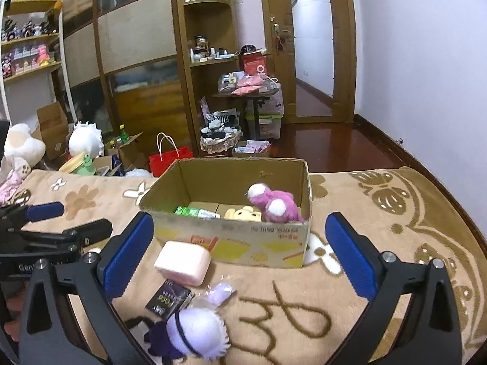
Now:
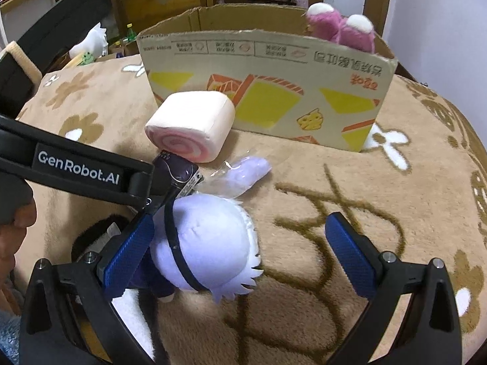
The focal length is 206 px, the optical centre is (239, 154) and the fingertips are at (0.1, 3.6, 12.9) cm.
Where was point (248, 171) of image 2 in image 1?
[219, 295]
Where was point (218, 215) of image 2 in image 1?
[203, 320]
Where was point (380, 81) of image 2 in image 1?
[299, 234]
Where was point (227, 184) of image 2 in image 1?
[207, 302]
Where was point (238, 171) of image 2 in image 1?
[214, 294]
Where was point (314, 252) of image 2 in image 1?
[263, 334]
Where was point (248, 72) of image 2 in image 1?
[215, 235]
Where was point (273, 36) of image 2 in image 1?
[224, 221]
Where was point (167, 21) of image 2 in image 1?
[158, 180]
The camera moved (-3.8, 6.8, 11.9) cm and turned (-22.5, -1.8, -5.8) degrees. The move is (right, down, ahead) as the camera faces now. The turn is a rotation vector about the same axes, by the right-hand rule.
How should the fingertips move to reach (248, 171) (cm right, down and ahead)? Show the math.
Same point in image 1: (219, 295)
Lens distortion: too large to triangulate
Depth ≈ 16.0 cm
Right of the camera = (x - centre x) × depth / focal length = (248 - 239) × 16.0 / 206 = 0.7 cm
Down from the camera = (y - centre y) × depth / focal length = (171 - 154) × 16.0 / 206 = 1.3 cm
Offset = (right, down, depth) - fingertips = (0.7, 1.3, 16.0) - (0.1, 3.6, 12.9) = (0.6, -2.3, 3.1) cm
Is that point where the fingertips would close? no
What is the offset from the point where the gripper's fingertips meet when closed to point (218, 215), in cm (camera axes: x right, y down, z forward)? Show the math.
Same point in image 1: (203, 320)
Lens distortion: too large to triangulate
Depth ≈ 11.6 cm
Right of the camera = (x - centre x) × depth / focal length = (218 - 239) × 11.6 / 206 = -1.2 cm
Down from the camera = (y - centre y) × depth / focal length = (215 - 154) × 11.6 / 206 = 3.4 cm
Offset = (right, down, depth) - fingertips = (-1.2, 3.4, 11.6) - (0.1, 3.6, 12.9) = (-1.3, -0.2, -1.3) cm
Is that point where the fingertips would close? yes
